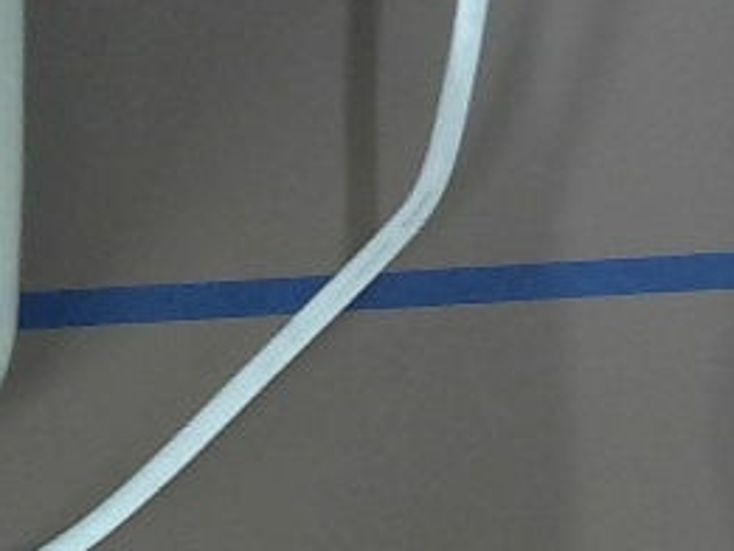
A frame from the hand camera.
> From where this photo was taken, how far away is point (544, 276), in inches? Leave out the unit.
13.8
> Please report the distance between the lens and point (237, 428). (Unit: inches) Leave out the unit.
13.3
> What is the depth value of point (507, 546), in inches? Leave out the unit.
13.3
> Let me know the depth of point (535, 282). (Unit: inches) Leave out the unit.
13.7
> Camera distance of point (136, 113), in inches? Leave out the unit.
13.9
